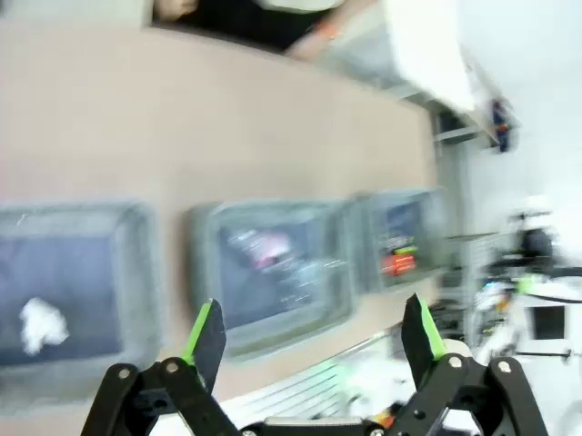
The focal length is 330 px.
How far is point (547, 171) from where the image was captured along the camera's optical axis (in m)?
2.77

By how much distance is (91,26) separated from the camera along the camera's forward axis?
0.37 meters

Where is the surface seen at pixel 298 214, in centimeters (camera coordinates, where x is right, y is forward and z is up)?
(0.9, 59.4, 1.4)

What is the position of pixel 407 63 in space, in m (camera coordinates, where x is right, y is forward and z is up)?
(0.377, 0.959, 0.527)

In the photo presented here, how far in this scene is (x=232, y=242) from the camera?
50.8 cm

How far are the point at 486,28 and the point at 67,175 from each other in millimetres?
2763

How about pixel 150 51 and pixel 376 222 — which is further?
pixel 376 222

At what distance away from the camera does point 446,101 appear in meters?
1.16

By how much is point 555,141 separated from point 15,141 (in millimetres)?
4035

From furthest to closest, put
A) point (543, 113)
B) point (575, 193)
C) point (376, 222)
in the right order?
point (543, 113) → point (575, 193) → point (376, 222)

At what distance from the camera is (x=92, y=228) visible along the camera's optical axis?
37.2 cm

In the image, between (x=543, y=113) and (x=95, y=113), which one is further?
(x=543, y=113)

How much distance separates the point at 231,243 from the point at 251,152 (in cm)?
16.1

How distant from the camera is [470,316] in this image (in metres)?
1.60

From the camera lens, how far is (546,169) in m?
2.79

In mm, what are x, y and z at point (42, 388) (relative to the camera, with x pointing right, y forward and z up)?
(-319, 291, -211)

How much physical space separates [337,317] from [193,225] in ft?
1.03

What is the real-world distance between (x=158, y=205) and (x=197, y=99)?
183 mm

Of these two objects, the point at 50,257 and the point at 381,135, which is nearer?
the point at 50,257

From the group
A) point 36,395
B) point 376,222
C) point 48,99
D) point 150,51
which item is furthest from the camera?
point 376,222

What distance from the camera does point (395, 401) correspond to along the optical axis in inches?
32.04

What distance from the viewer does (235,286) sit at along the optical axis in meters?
0.51

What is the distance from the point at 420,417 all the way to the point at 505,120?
9.155 ft
